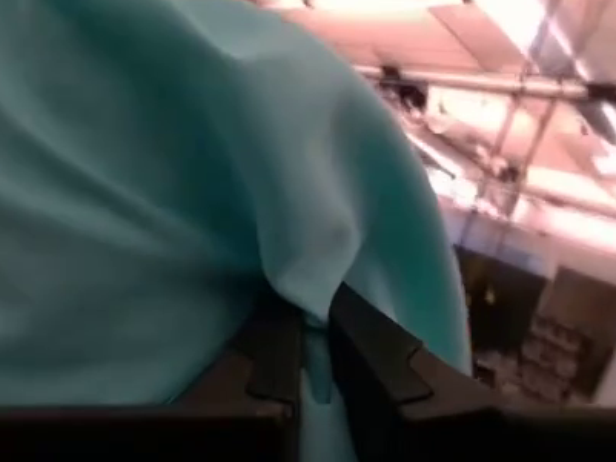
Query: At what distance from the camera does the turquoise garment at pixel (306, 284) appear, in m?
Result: About 0.089 m from the camera.
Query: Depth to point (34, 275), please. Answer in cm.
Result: 8.3 cm, roughly.
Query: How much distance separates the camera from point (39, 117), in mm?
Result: I'd say 89 mm.
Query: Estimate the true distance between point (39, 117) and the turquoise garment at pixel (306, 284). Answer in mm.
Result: ~60 mm
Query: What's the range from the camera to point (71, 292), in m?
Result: Roughly 0.084 m.
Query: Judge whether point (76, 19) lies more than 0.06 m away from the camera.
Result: yes
